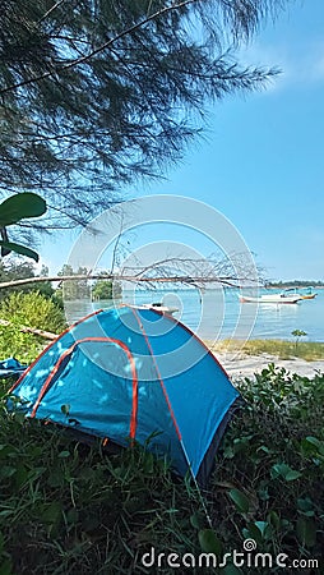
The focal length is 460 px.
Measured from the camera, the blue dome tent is 4.56 m away.
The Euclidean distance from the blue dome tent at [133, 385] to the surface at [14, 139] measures 3.33 m.
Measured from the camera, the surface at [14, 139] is 5.63 m away.
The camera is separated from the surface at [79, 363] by 4.85 m.
